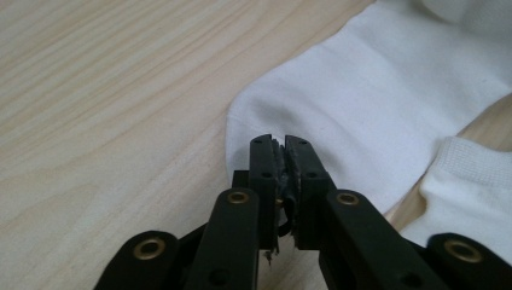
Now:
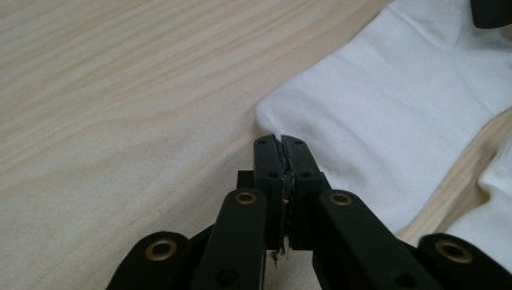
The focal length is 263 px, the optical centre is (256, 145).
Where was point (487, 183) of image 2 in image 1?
[427, 190]
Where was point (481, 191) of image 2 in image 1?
[422, 199]
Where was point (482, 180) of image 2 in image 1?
[423, 187]
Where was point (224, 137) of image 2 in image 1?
[142, 175]
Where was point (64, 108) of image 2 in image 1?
out of view
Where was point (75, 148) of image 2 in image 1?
out of view
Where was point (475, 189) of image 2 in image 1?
[417, 196]
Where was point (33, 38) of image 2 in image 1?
out of view
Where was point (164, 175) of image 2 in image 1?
[78, 226]
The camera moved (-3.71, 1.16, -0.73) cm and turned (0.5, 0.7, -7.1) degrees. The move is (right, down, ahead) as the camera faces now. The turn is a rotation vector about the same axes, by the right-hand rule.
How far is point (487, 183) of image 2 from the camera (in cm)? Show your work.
Match in image 1: (427, 190)
Lens distortion: small
With the camera's turn undone = (427, 190) rotated by (-0.5, -0.7, 7.1) degrees = (416, 212)
Parallax in x = 416 − 487 = -71 px
Pixels from centre = 416 − 256 = 160 px
Depth = (focal length × move right − pixels from centre × move ahead) ÷ parallax = (263 × (-3.71) − 160 × (-0.73)) ÷ (-71) = (-975.73 − (-116.8)) ÷ (-71) = -858.93 ÷ (-71) = 12.1 cm
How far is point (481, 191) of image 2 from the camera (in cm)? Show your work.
Match in image 1: (422, 199)
Lens distortion: small
With the camera's turn undone = (422, 199) rotated by (-0.5, -0.7, 7.1) degrees = (410, 221)
Parallax in x = 410 − 481 = -71 px
Pixels from centre = 410 − 256 = 154 px
Depth = (focal length × move right − pixels from centre × move ahead) ÷ parallax = (263 × (-3.71) − 154 × (-0.73)) ÷ (-71) = (-975.73 − (-112.42)) ÷ (-71) = -863.31 ÷ (-71) = 12.2 cm
